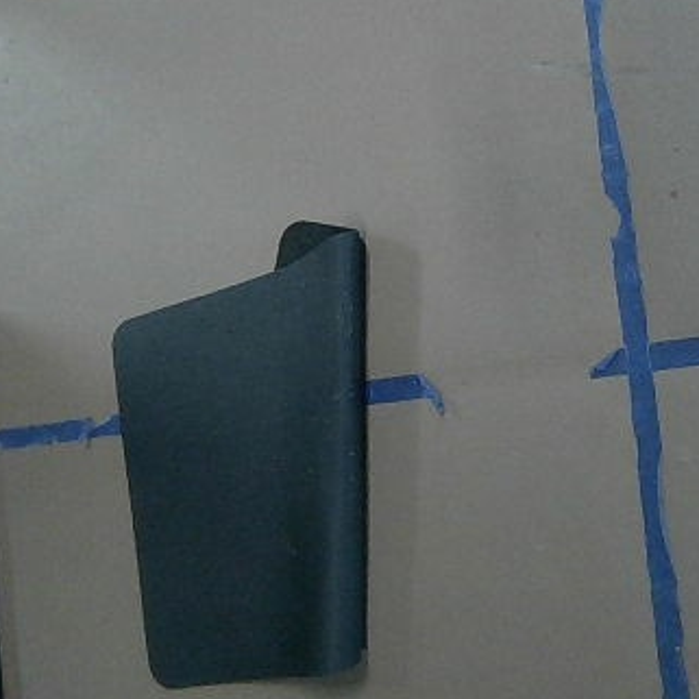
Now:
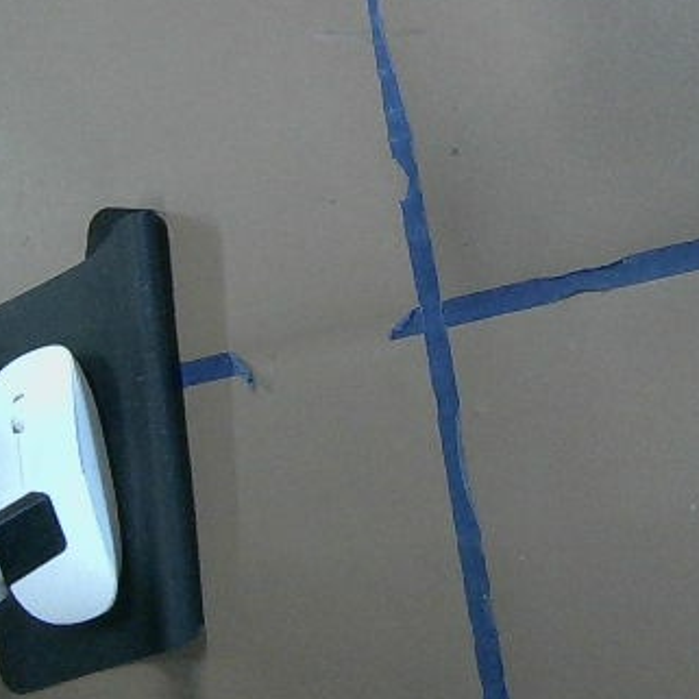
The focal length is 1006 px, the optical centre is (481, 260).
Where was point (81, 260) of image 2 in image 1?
[271, 269]
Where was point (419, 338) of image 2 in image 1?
[622, 379]
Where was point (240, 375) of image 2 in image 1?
[428, 398]
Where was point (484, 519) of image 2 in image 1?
[681, 569]
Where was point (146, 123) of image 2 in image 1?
[346, 138]
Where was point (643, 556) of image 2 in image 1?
out of view
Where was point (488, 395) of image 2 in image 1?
[694, 443]
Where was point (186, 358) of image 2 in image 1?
[373, 376]
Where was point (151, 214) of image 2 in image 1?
[349, 231]
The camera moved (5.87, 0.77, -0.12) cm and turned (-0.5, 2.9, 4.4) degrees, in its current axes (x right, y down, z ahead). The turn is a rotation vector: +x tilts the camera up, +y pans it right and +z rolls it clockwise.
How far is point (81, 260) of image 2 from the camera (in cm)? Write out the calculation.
Same point in image 1: (271, 269)
Lens distortion: small
With the camera's turn undone = (271, 269) rotated by (0.5, -2.9, -4.4) degrees = (218, 279)
Disparity in x = 218 - 81 = 137 px
Pixels from centre = 218 - 481 = -263 px
Depth = (focal length × move right - pixels from centre × move ahead) / disparity = (1006 × 5.87 - (-263) × (-0.12)) / 137 = (5905.22 - 31.56) / 137 = 5873.66 / 137 = 42.9 cm
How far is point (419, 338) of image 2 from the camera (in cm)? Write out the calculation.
Same point in image 1: (622, 379)
Lens distortion: small
With the camera's turn undone = (622, 379) rotated by (0.5, -2.9, -4.4) degrees = (579, 360)
Disparity in x = 579 - 419 = 160 px
Pixels from centre = 579 - 481 = 98 px
Depth = (focal length × move right - pixels from centre × move ahead) / disparity = (1006 × 5.87 - 98 × (-0.12)) / 160 = (5905.22 - (-11.76)) / 160 = 5916.98 / 160 = 37.0 cm
